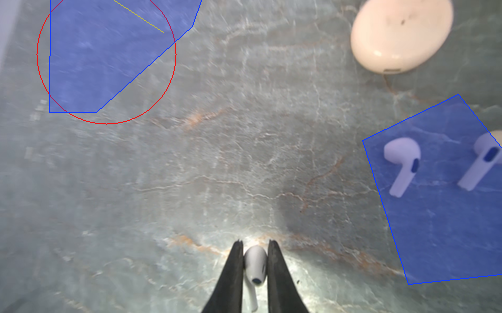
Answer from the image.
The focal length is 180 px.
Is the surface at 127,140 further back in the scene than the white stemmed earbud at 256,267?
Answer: Yes
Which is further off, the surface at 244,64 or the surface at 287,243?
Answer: The surface at 244,64
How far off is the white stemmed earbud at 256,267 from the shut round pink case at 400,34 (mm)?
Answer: 142 mm
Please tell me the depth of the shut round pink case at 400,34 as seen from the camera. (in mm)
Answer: 97 mm
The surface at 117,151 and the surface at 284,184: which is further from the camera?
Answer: The surface at 117,151
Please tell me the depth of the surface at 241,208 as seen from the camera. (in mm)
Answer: 142 mm
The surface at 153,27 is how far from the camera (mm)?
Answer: 191 mm
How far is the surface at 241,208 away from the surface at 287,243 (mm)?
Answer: 41 mm
